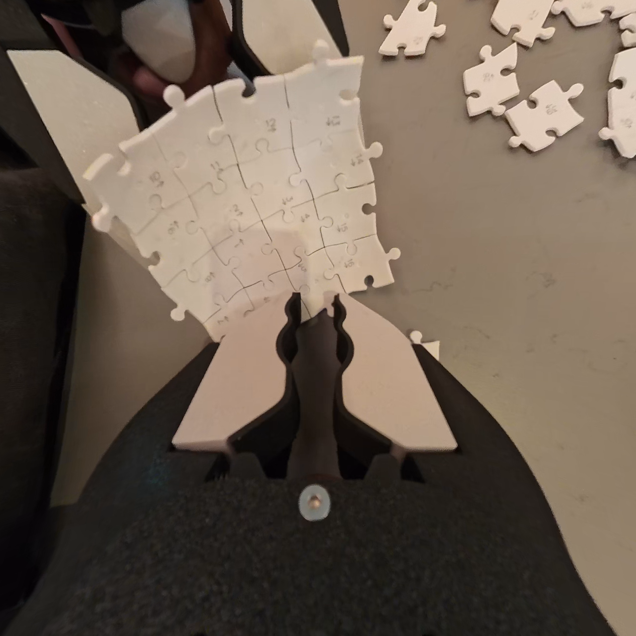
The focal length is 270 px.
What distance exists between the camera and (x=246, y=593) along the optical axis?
0.129 feet

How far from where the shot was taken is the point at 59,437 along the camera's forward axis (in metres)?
0.166

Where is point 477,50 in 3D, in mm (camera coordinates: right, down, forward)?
(89, -148, 148)

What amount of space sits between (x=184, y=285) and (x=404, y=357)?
9.5cm

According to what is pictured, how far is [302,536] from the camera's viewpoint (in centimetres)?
4.5

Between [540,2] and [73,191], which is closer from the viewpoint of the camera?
[73,191]

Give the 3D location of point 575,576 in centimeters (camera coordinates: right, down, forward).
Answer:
(4.3, 4.3, 4.4)

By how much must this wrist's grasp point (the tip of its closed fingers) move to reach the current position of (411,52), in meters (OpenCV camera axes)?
(0.054, -0.140, 0.008)

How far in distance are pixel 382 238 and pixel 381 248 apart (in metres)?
0.013

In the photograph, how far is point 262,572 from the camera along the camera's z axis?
0.041 meters

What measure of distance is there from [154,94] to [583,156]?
0.682 ft

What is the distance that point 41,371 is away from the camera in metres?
0.144

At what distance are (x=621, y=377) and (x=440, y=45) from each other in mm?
197

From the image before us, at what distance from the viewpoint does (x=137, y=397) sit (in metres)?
0.161

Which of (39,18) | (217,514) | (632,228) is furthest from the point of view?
(632,228)

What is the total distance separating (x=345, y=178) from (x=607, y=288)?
13.5 centimetres

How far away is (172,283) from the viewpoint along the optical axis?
0.112 meters

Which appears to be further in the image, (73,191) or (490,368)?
(490,368)

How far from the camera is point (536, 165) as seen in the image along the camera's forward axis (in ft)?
0.451

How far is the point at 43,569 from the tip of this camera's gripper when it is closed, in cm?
23.0

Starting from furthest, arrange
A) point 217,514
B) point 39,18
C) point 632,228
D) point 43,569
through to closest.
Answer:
point 43,569
point 632,228
point 39,18
point 217,514

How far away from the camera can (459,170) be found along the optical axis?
5.66 inches

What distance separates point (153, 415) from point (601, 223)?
204 millimetres

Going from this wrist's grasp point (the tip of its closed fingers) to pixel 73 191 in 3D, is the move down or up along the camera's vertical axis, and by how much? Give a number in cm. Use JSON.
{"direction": "up", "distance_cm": 3.4}

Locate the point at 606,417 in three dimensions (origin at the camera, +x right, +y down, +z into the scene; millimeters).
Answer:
(132, 46, 123)

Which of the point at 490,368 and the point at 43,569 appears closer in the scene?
the point at 490,368

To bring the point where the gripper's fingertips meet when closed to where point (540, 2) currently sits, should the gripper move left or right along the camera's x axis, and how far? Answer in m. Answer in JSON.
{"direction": "right", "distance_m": 0.119}
